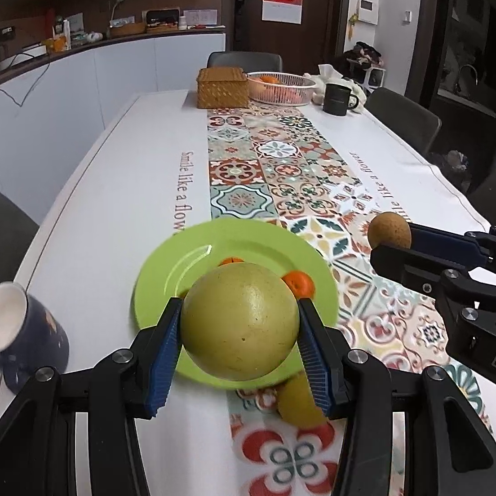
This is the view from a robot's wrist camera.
[request] how far between the black mug near column 337, row 98 and the large yellow-green round fruit near column 240, row 322
A. 35.2 inches B. 17.3 inches
[reply] A. 35.2 inches
[request] Looking at this photo, what's the depth of the green plate near column 188, row 261?
A. 8.7 inches B. 13.0 inches
[reply] B. 13.0 inches
[request] Does the large yellow-green round fruit near column 240, row 322 stretch wider than 2.3 inches?
A. No B. Yes
[reply] A. No
[request] For this image, determine the depth of the wicker box near column 223, row 88.
A. 29.8 inches B. 10.6 inches C. 14.9 inches D. 21.1 inches
[reply] A. 29.8 inches
[request] depth check: the black mug near column 337, row 98 vs the dark mug near column 17, row 338, which is farther
A. the dark mug B. the black mug
[reply] B. the black mug
